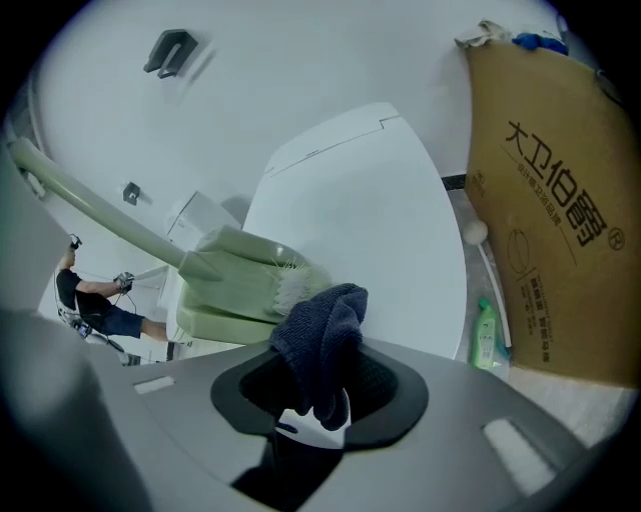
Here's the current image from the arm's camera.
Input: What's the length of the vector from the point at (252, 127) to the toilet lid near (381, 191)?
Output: approximately 630 millimetres
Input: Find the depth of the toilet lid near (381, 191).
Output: approximately 182 millimetres
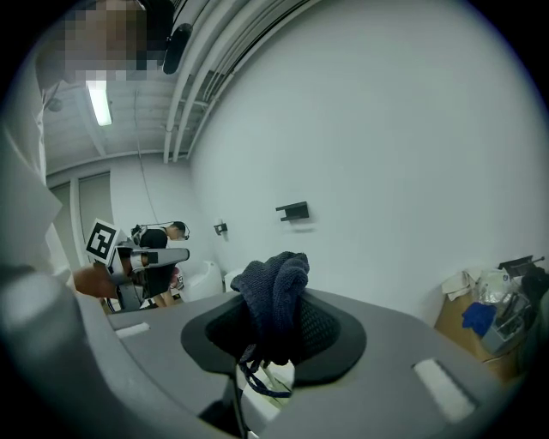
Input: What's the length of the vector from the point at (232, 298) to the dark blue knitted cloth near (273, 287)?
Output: approximately 30 millimetres
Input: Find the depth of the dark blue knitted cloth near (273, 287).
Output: approximately 88 millimetres
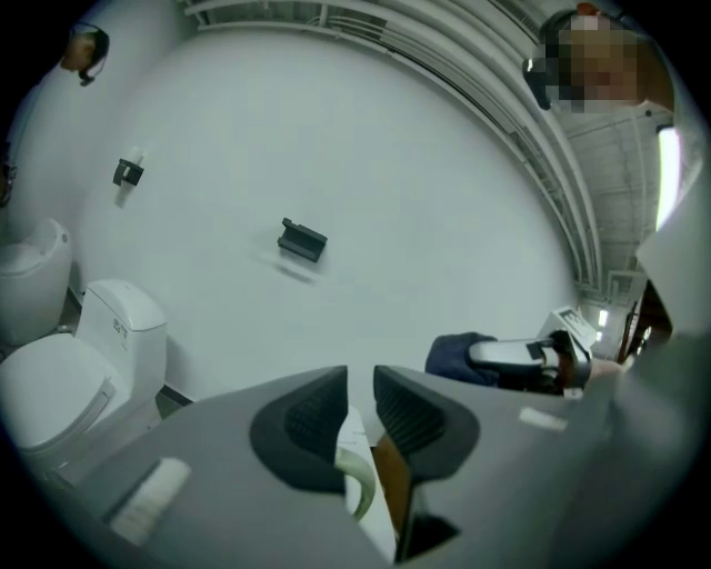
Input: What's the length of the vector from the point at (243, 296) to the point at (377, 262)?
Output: approximately 582 millimetres
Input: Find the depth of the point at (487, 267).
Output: approximately 866 millimetres
